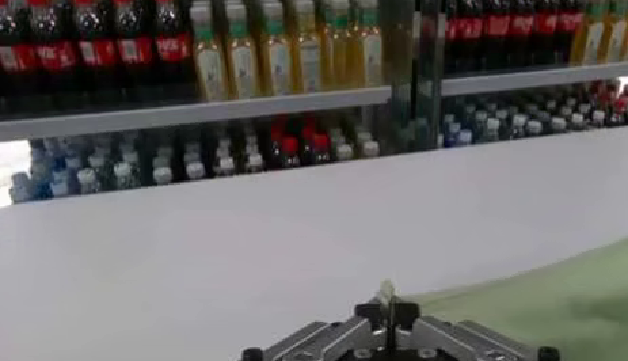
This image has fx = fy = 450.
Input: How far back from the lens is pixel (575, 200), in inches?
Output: 17.2
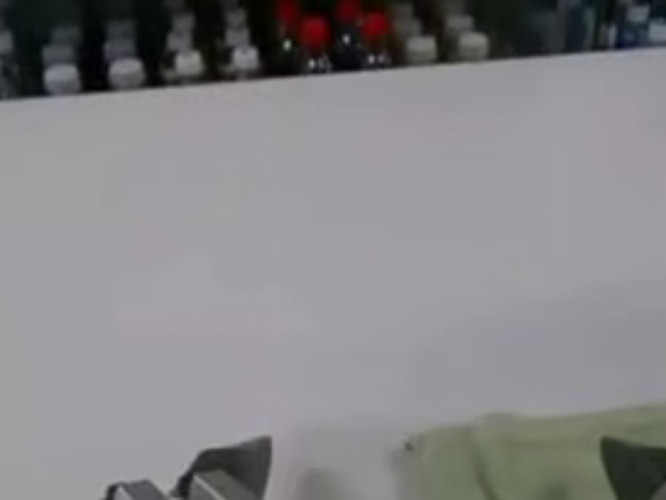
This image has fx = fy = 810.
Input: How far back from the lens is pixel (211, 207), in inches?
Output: 13.6
